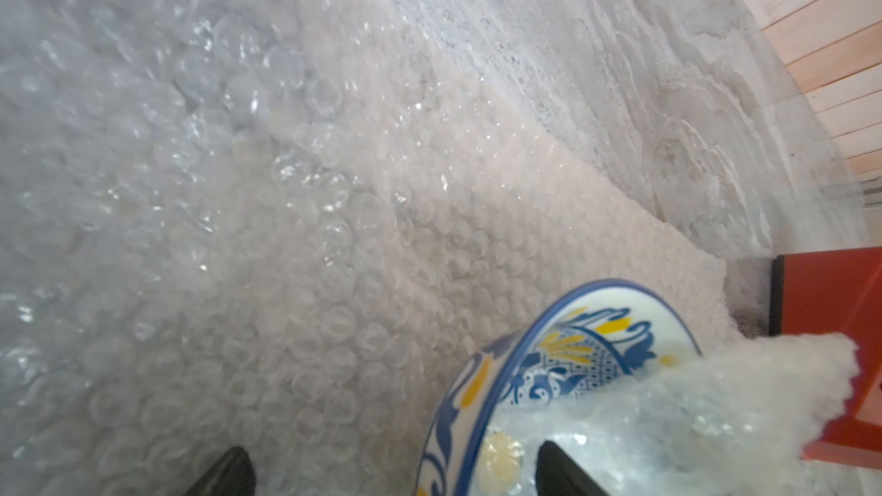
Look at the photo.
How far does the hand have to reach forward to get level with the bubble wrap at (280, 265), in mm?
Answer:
Ignoring sideways offset, the bubble wrap at (280, 265) is ahead of the fingertips along the approach axis by 34 mm.
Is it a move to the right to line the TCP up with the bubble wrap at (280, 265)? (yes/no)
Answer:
No.
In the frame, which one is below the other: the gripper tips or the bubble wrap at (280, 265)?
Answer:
The gripper tips appear below the bubble wrap at (280, 265) in the frame.
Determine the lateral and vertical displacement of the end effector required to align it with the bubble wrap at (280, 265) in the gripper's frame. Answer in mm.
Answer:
In the gripper frame, pointing the fingers straight at the bubble wrap at (280, 265) calls for a shift of 35 mm to the left and 38 mm up.
